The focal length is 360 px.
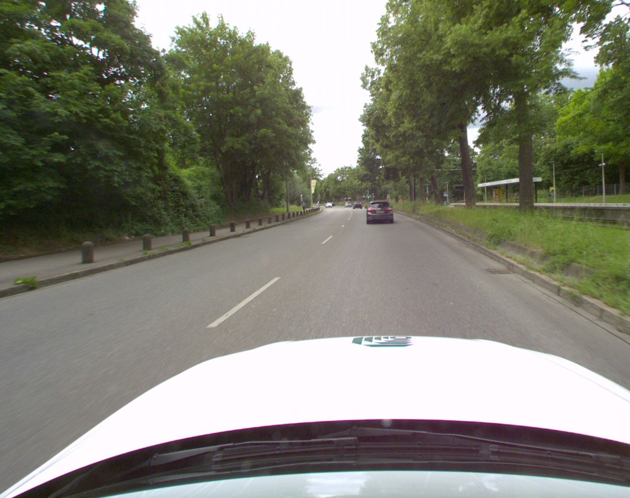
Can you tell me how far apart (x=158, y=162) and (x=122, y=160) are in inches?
200

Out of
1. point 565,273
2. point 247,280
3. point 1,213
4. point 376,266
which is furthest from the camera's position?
point 1,213

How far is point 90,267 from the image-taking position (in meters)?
10.5

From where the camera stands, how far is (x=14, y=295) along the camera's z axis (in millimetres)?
8422

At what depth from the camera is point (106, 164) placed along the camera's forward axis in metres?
13.8

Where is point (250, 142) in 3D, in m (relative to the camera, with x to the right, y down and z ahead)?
(-5.46, -9.41, 32.77)

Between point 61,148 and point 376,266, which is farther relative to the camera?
point 61,148

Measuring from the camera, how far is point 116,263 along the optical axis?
11.1 meters

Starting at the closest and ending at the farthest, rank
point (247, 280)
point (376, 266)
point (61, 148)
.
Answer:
point (247, 280), point (376, 266), point (61, 148)

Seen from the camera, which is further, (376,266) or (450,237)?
(450,237)

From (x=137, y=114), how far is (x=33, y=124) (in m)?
2.97

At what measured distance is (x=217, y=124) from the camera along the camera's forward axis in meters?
30.4

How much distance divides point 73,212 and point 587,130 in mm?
44370

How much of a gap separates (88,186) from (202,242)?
4.40m

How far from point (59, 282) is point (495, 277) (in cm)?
941

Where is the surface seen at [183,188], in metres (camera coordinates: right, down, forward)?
(-7.07, -3.43, 21.51)

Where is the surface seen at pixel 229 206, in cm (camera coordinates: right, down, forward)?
(-685, -369, 3229)

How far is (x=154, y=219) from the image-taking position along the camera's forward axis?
19220mm

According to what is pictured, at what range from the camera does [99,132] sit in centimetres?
1460

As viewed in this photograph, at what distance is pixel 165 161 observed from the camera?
63.7 ft

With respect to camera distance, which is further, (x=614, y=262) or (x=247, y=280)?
(x=247, y=280)

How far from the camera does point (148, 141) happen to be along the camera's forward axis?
1518 cm

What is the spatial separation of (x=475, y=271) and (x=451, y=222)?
31.6ft
